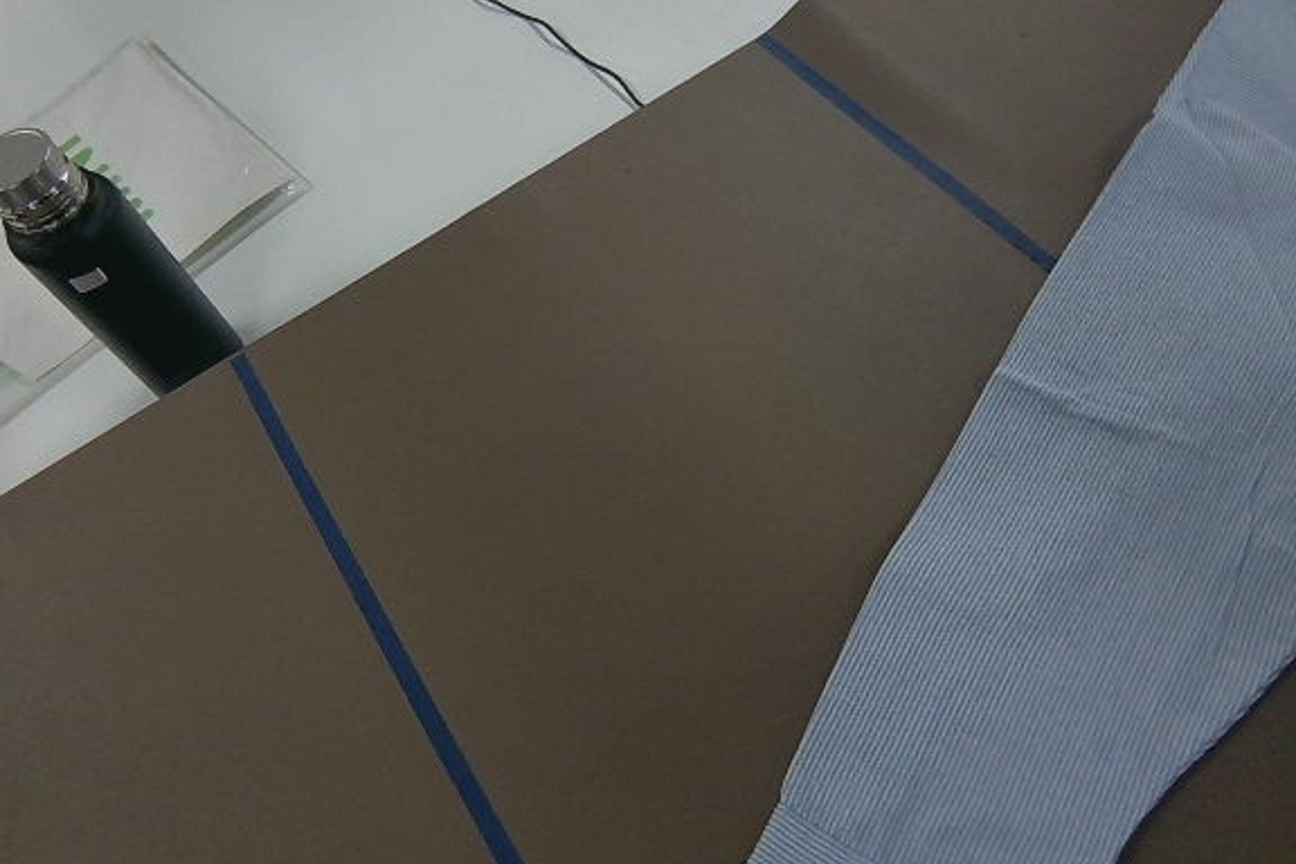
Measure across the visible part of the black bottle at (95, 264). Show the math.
Actual size ≈ 6.6 cm
Opposite edges: (61, 299), (141, 219)
Size in pixels = √((141 - 61)² + (299 - 219)²) = 113 px
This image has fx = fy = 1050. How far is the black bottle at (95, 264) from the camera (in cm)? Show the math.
Depth = focal length × actual size / size in pixels = 1050 × 6.6 / 113 = 61.3 cm
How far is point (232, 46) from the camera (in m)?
0.964
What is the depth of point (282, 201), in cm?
84.6
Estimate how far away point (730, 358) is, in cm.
57.5
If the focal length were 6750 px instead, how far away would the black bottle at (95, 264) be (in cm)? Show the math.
Depth = focal length × actual size / size in pixels = 6750 × 6.6 / 113 = 394.2 cm
